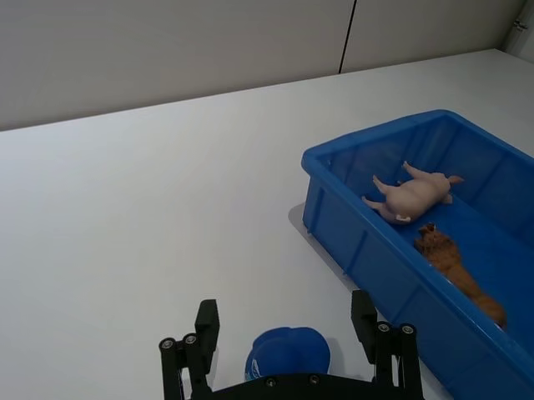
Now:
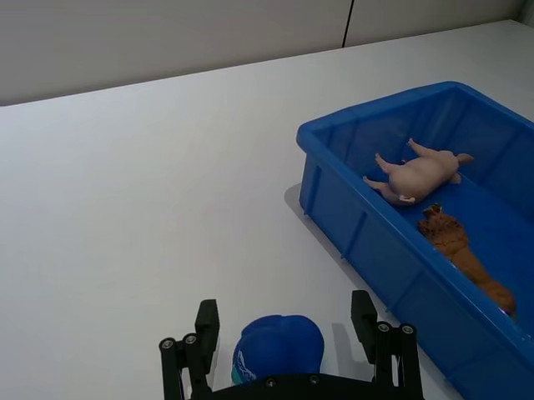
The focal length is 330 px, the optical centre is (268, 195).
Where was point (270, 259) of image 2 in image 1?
[276, 275]
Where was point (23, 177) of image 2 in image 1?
[41, 197]
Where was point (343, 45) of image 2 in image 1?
[339, 71]
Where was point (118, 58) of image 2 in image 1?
[129, 84]
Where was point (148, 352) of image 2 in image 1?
hidden
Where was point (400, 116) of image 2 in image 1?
[396, 141]
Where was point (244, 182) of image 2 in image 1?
[249, 202]
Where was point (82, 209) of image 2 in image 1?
[97, 227]
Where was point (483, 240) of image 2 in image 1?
[475, 257]
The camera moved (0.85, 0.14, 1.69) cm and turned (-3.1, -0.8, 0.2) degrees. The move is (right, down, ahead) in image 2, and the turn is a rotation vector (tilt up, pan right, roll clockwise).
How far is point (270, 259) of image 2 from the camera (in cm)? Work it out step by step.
In image 1: (276, 275)
Lens distortion: small
Without the rotation = (276, 275) rotated by (3.1, 0.8, -0.2) degrees = (281, 256)
Disparity in x = 281 - 270 = 11 px
Pixels from centre = 281 - 268 = 13 px
Depth = (focal length · move right - pixels from centre · move ahead) / disparity = (330 · 0.85 - 13 · 1.69) / 11 = (280.5 - 21.97) / 11 = 258.53 / 11 = 23.5 cm
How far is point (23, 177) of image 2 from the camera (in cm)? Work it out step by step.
In image 1: (41, 197)
Lens distortion: small
Without the rotation = (41, 197) rotated by (3.1, 0.8, -0.2) degrees = (47, 180)
Disparity in x = 47 - 23 = 24 px
Pixels from centre = 47 - 268 = -221 px
Depth = (focal length · move right - pixels from centre · move ahead) / disparity = (330 · 0.85 - (-221) · 1.69) / 24 = (280.5 - (-373.49)) / 24 = 653.99 / 24 = 27.2 cm
